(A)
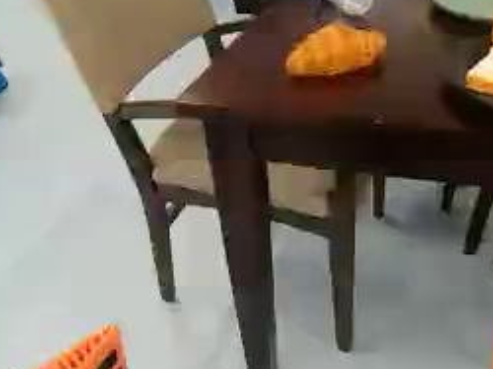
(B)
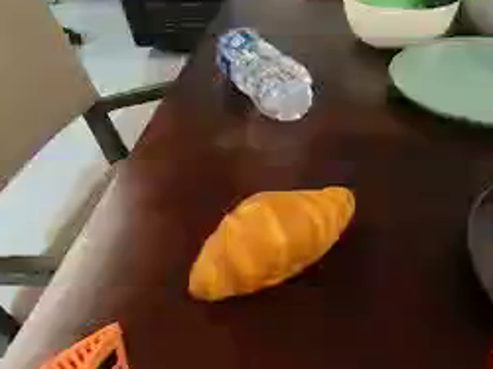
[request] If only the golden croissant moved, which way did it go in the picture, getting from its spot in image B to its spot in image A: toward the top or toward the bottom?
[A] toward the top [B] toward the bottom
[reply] [A]
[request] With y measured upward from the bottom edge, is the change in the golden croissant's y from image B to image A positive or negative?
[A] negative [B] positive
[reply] [B]
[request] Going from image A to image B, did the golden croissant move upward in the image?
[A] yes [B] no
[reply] [B]
